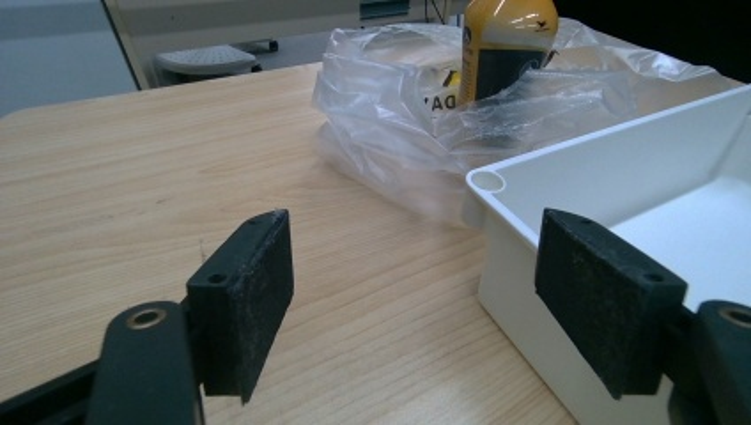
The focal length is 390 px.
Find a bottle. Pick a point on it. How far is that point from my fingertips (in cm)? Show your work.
Where the fingertips would meet: at (408, 238), depth ≈ 11.4 cm
Bottle: at (509, 25), depth ≈ 22.4 cm
Forward = object depth − fingertip depth = 22.4 − 11.4 = 11.0 cm
Right of the fingertips ≈ 6.8 cm
Down from the fingertips ≈ -11.7 cm
Straight-line distance = √(forward² + right² + down²) = √(11.0² + 6.8² + (-11.7)²) = 17.4 cm
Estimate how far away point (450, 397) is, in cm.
18.9
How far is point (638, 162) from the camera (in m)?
0.254
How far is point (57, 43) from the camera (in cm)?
108.0
